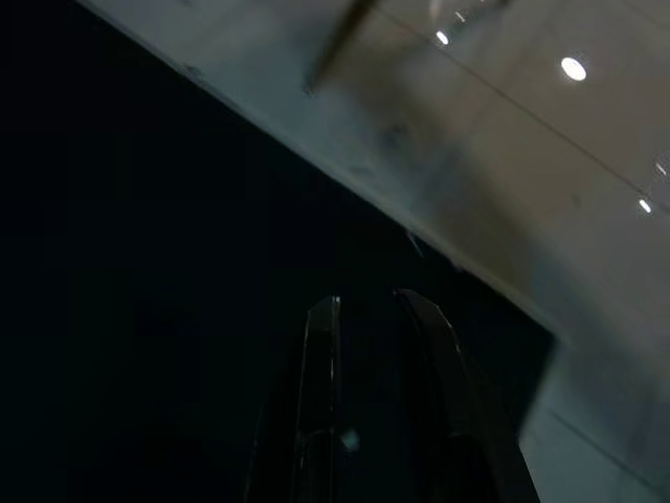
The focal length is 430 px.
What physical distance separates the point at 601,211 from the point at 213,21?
3.097 ft

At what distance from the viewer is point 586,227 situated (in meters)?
0.91

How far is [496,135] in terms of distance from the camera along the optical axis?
3.141 ft

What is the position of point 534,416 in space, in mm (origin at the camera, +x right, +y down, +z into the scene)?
(359, 301, 761)

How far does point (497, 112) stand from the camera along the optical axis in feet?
3.22

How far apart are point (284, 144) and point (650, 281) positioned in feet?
2.66

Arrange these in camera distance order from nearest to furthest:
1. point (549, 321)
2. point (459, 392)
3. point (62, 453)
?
point (459, 392), point (62, 453), point (549, 321)

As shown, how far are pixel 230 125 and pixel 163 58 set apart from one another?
0.21 m

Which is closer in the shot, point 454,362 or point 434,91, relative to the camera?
point 454,362

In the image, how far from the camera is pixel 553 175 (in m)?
0.94

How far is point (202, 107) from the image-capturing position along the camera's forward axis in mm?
843

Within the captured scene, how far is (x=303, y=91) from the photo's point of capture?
2.973ft

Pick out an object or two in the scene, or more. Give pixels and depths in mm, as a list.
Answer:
- pale tiles (543, 156): 955 mm

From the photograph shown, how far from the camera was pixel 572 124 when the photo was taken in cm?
100.1

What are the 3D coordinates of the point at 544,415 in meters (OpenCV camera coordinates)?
(0.380, 0.301, 0.765)

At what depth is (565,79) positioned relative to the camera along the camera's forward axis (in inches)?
41.36

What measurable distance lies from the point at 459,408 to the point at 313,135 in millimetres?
852

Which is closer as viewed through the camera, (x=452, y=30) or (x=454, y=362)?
(x=454, y=362)
